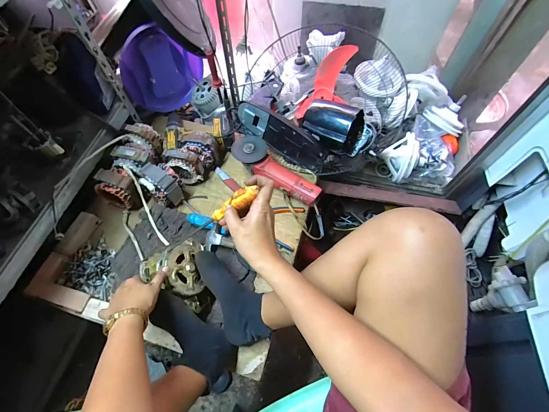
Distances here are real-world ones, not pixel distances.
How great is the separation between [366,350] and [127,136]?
2.588ft

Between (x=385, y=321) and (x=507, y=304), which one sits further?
(x=507, y=304)

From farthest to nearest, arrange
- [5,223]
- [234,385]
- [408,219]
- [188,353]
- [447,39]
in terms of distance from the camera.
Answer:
1. [447,39]
2. [234,385]
3. [5,223]
4. [188,353]
5. [408,219]

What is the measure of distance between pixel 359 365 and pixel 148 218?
622 millimetres

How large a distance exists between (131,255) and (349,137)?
0.67 metres

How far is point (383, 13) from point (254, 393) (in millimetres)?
1388

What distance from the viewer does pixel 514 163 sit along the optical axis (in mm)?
690

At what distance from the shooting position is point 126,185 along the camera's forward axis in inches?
28.25

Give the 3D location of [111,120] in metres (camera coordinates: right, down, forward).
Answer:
(-0.493, -0.257, 0.832)

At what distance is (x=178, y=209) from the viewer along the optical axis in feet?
2.56

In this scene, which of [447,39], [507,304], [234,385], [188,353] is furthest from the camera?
[447,39]

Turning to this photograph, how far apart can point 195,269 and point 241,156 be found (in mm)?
337

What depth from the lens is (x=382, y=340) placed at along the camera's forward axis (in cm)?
31.6

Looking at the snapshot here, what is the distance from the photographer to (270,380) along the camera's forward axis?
33.83 inches

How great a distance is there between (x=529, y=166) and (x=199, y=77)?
1.03 m

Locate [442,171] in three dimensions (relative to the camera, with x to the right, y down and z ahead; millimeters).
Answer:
(572, -117, 938)

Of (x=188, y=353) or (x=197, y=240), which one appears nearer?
(x=188, y=353)

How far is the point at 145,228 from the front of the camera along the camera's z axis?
0.74 m

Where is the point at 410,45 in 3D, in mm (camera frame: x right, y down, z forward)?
(474, -559, 960)

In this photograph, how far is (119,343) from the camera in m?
0.37

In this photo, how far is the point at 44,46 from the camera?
645 millimetres

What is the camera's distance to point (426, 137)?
90.3 centimetres

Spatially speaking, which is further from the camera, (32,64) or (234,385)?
(234,385)
